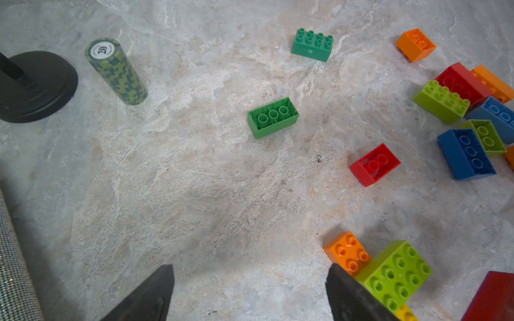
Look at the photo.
Q1. 3 in of clearance, enough for the green cylindrical can? Write 1 for yes and 0 for no.
A1. 1

Q2. depth from camera for the green cylindrical can
[inches] No need to be exact. Digits only.
A2. 8

